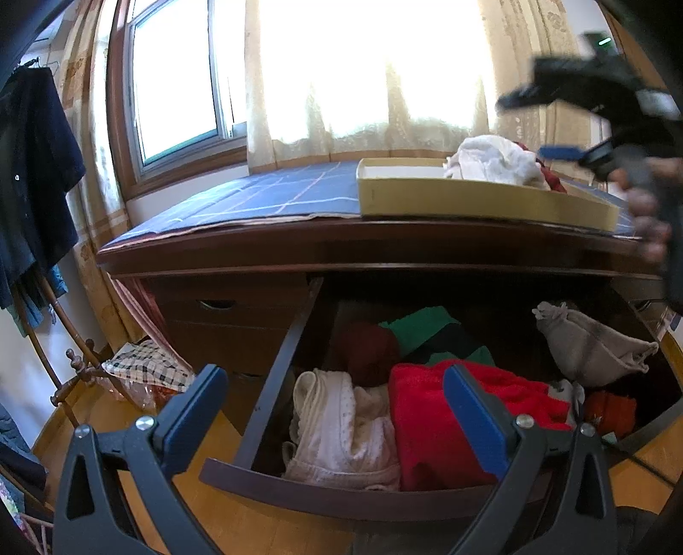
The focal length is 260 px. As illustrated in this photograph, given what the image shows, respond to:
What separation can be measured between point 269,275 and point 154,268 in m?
0.169

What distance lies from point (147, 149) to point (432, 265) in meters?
1.350

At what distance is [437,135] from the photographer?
1.963ft

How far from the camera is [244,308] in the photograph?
1.131 feet

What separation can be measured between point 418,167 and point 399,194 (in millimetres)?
247

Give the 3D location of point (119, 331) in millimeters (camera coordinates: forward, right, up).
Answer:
(1036, -1154, -212)

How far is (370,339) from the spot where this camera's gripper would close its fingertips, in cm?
9.2

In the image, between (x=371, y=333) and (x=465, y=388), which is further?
(x=371, y=333)

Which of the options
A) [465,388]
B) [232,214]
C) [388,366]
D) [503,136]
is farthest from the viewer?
[503,136]

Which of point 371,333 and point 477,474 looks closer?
point 477,474

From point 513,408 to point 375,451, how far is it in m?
0.087

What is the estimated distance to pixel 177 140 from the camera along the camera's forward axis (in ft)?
2.763

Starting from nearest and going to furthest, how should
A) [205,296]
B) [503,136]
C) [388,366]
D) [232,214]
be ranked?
[388,366]
[232,214]
[205,296]
[503,136]

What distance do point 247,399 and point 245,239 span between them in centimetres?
39.3

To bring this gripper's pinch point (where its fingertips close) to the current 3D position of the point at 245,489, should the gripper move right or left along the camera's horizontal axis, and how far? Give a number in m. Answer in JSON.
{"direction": "left", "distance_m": 0.043}

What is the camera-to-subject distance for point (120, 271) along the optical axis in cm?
31.1

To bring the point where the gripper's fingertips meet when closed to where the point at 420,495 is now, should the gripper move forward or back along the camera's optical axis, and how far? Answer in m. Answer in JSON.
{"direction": "back", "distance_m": 0.044}

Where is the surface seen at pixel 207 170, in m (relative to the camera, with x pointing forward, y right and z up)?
(0.813, -0.473, 0.450)

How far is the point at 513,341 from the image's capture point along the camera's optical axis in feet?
0.874

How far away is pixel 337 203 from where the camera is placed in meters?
0.251

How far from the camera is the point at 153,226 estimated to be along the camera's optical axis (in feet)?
1.048

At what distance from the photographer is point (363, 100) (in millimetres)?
582

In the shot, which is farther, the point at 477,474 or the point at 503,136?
the point at 503,136

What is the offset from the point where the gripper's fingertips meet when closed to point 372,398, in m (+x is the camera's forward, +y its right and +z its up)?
(0.060, 0.030, -0.049)

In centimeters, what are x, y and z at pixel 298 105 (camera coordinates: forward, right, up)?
(61.4, -10.5, 54.4)

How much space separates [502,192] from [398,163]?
25.9 centimetres

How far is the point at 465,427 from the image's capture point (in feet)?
0.271
